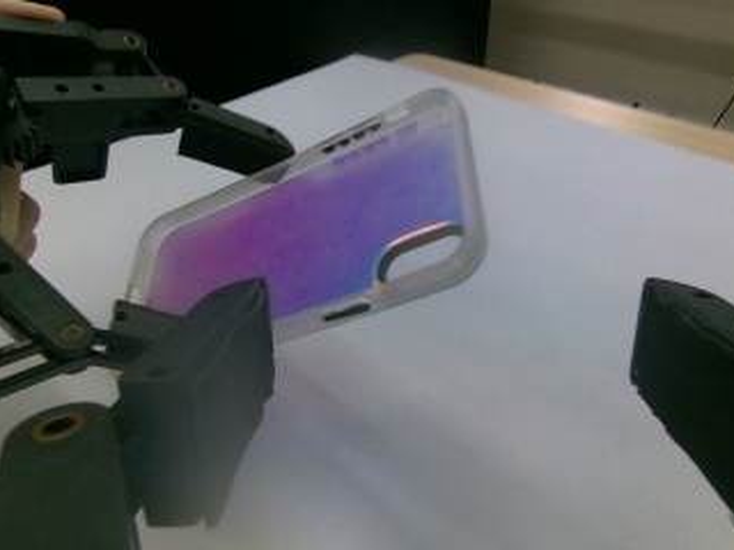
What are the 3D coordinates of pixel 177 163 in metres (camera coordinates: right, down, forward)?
(-0.154, -0.092, 0.423)

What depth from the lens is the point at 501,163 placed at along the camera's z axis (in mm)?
375

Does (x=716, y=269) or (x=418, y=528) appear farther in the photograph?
(x=716, y=269)

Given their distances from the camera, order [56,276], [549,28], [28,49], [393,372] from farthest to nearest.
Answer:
[549,28] → [56,276] → [393,372] → [28,49]

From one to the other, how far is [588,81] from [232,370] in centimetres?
165.0

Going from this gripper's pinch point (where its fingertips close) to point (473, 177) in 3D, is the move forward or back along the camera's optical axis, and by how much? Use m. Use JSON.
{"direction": "forward", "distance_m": 0.031}

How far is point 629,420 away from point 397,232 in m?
0.139

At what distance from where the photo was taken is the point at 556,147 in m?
0.384

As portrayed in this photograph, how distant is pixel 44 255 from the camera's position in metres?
0.345

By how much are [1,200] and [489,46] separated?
171.7 centimetres

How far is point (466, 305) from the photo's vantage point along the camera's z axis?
0.871ft

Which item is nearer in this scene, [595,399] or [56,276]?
[595,399]

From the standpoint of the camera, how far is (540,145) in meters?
0.389

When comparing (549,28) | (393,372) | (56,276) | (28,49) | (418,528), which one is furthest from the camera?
(549,28)

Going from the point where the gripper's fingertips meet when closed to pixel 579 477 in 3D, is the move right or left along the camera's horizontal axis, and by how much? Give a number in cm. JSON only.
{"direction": "right", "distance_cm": 6.5}

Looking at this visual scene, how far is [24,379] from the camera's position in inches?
5.06

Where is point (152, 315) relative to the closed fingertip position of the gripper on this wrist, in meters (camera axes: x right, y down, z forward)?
(-0.076, 0.005, 0.030)

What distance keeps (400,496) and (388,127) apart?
13.9cm

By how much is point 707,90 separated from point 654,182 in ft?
3.973

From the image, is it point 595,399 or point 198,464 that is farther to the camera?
point 595,399

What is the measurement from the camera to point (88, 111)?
16.3 cm

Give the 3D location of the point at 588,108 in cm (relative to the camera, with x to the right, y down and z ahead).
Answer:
(22.2, -16.6, 48.0)

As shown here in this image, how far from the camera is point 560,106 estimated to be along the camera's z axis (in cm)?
48.8

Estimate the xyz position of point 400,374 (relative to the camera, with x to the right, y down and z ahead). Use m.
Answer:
(0.016, 0.047, 0.237)

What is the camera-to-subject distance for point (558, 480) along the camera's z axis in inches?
7.42

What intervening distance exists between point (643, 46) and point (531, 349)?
4.636 feet

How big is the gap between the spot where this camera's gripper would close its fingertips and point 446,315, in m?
0.154
